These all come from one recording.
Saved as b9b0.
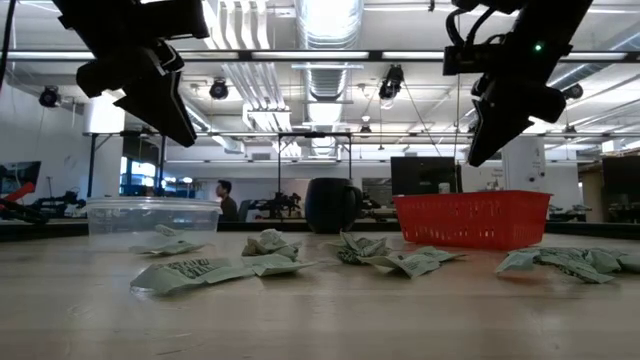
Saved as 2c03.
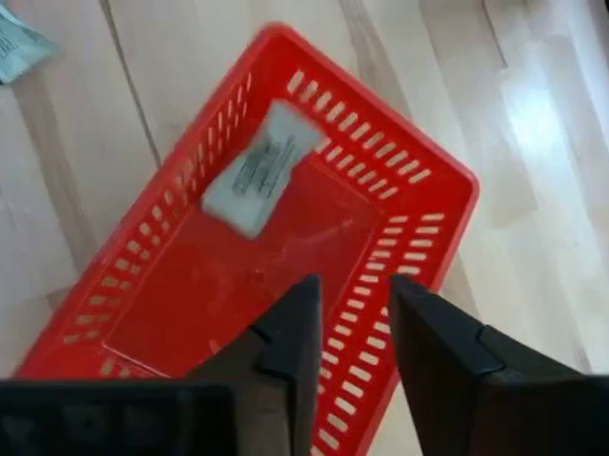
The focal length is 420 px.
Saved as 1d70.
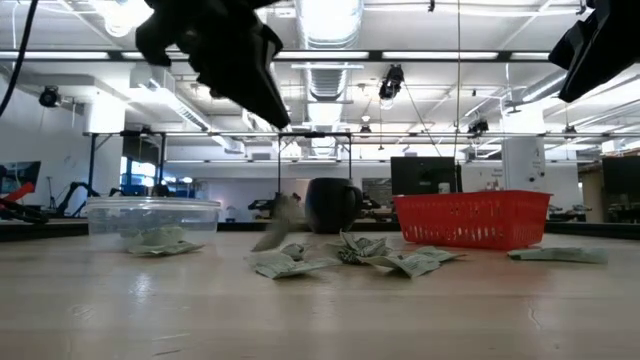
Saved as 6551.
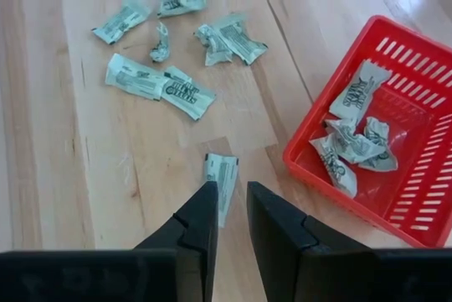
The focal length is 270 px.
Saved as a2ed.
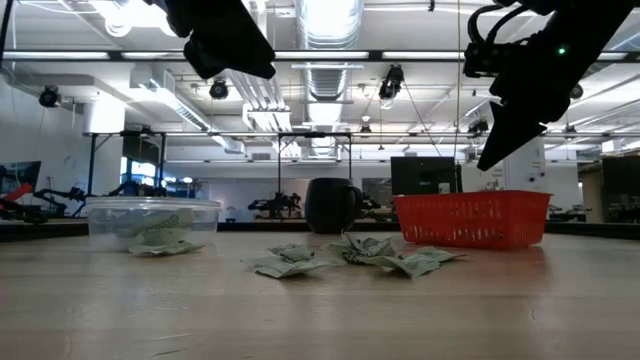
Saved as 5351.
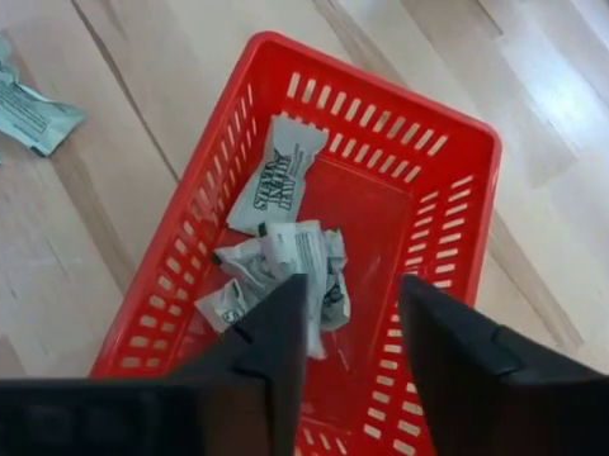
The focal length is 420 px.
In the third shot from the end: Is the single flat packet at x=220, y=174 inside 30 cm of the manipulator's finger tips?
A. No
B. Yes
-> B
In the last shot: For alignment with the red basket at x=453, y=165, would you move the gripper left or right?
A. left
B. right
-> B
